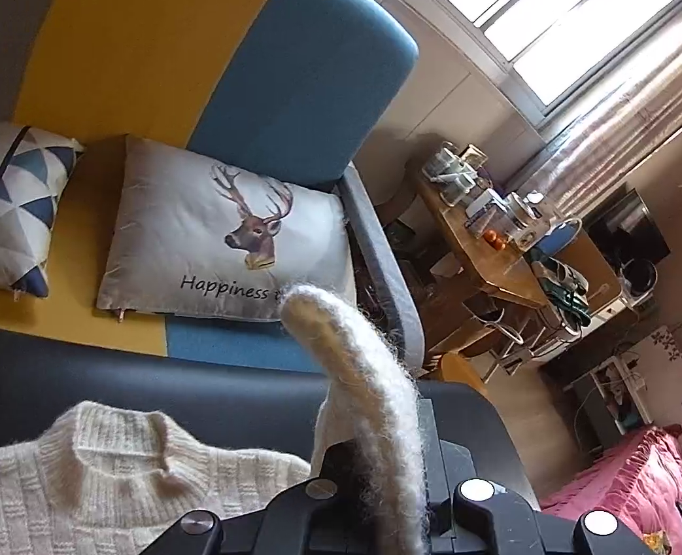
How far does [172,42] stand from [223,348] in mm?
556

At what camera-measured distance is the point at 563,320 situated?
1581 mm

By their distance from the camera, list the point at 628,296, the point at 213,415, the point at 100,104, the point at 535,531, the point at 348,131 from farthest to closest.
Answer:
the point at 628,296 → the point at 348,131 → the point at 100,104 → the point at 213,415 → the point at 535,531

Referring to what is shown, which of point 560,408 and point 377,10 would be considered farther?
point 560,408

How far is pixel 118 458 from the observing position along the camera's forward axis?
11.17 inches

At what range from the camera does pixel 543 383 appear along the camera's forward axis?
2.251m

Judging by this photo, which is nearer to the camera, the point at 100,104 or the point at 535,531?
the point at 535,531

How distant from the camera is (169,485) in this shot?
0.294 meters

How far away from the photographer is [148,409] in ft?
1.128

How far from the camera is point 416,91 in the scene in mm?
1136

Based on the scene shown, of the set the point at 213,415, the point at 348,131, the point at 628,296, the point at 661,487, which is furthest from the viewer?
the point at 628,296

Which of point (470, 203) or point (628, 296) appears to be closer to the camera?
point (470, 203)

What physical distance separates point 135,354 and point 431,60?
111.0cm

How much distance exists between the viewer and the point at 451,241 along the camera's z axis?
1121 mm

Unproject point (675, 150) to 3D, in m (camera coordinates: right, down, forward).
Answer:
(1.827, -0.759, 1.580)

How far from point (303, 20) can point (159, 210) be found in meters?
0.438

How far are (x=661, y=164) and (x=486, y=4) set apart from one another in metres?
1.515

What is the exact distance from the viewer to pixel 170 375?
0.385 meters

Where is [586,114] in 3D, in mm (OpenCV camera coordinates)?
(927, -660, 1258)

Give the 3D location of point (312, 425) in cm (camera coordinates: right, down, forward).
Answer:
(-3.6, 17.4, 45.3)

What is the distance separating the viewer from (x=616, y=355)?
2.213 metres

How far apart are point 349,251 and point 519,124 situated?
0.956 metres

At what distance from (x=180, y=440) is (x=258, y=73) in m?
0.653
